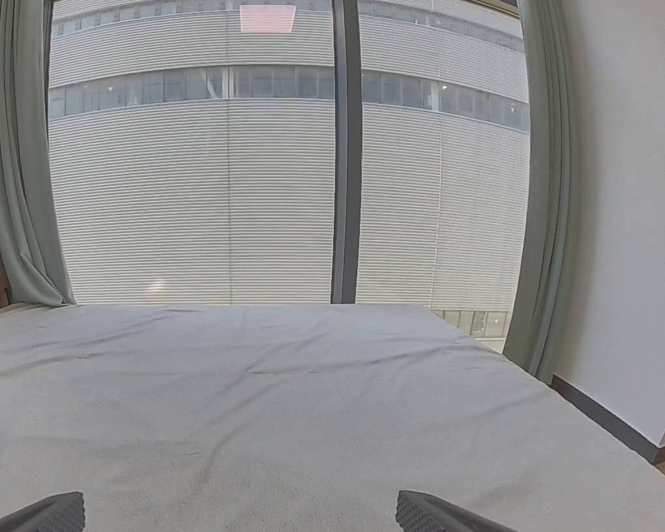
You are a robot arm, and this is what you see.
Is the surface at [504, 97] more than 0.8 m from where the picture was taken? yes
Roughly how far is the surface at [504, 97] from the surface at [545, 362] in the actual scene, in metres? 1.29
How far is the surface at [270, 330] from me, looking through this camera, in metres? 1.08
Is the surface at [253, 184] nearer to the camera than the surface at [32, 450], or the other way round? surface at [32, 450]
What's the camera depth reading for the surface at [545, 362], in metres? 1.58
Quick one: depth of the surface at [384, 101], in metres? 1.49
